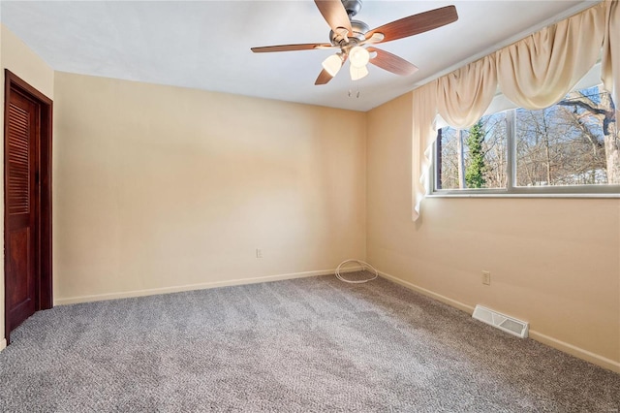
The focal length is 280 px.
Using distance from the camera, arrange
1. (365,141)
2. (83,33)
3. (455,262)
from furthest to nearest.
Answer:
(365,141)
(455,262)
(83,33)

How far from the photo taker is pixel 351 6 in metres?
1.76

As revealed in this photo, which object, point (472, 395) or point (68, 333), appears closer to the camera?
point (472, 395)

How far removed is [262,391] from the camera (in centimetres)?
161

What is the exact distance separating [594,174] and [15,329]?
15.0ft

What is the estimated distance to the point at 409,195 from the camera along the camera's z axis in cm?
342

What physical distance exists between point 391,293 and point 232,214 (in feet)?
6.91

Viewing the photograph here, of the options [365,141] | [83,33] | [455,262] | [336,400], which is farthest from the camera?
[365,141]

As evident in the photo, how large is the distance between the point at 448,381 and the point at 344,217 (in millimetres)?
2598

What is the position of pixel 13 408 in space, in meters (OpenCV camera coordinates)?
(-1.54, 1.05, 1.46)

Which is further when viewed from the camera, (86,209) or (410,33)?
(86,209)

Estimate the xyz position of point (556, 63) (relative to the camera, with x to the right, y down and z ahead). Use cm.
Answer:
(170, -99, 196)

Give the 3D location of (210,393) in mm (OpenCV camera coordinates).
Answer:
(-557, 1047, 1589)

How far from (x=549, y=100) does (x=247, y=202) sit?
303cm

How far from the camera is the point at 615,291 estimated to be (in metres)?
1.79

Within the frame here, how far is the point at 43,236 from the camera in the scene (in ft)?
8.91

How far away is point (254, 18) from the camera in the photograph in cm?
201

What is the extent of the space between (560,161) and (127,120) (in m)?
4.04

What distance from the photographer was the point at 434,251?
3078mm

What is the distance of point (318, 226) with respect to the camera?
13.0 ft

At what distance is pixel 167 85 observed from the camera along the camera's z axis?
3.21 meters

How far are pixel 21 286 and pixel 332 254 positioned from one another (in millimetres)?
3268

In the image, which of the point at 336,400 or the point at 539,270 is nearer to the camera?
the point at 336,400
